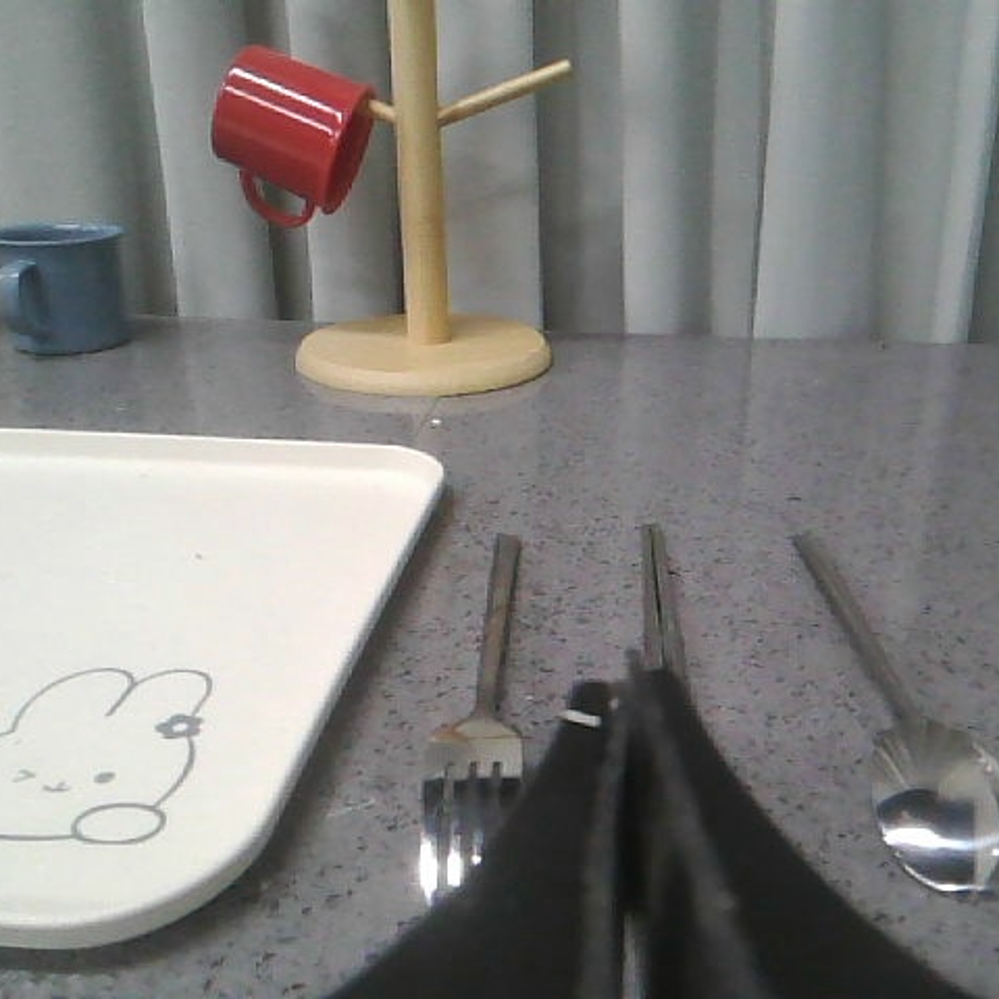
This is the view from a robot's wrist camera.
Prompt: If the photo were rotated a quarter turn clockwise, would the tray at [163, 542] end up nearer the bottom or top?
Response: Top.

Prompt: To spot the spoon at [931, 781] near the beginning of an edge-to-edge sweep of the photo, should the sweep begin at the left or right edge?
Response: Right.

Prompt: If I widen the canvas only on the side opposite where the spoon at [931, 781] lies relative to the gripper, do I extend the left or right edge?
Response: Left.

